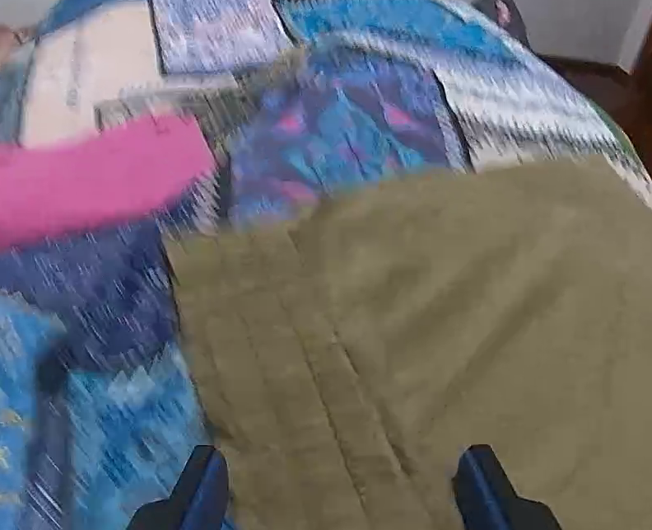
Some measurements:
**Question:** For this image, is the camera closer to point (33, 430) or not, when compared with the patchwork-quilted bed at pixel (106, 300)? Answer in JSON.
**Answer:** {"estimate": true}

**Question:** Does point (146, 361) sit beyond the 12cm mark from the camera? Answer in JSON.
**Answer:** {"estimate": true}

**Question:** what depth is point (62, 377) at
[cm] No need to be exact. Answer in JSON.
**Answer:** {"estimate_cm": 22}

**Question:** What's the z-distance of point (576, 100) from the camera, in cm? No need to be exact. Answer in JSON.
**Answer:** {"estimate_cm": 53}

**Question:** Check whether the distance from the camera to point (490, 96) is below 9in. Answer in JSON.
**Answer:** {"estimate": false}

